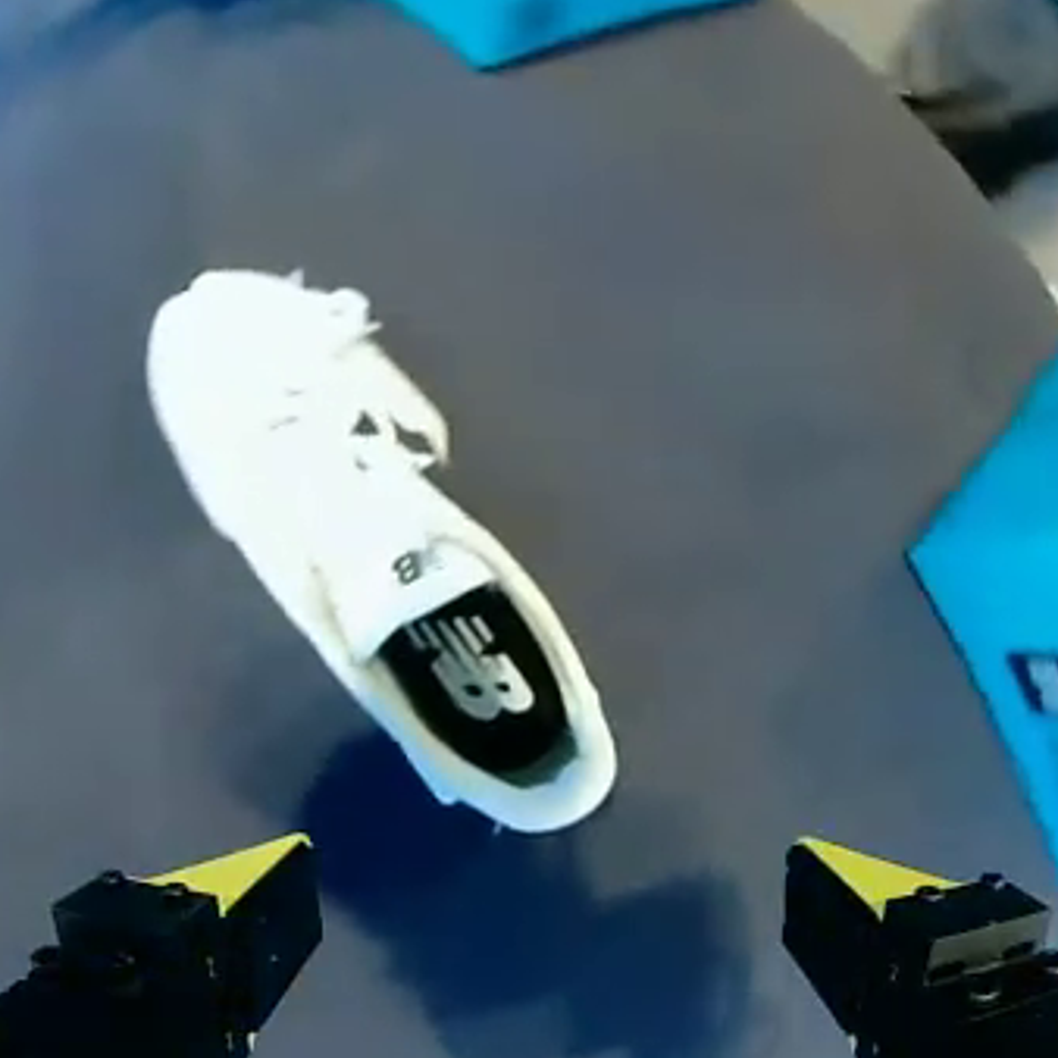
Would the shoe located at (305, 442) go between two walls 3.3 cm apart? no
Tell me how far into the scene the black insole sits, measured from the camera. 27.9 cm
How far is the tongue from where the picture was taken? 20.5 cm
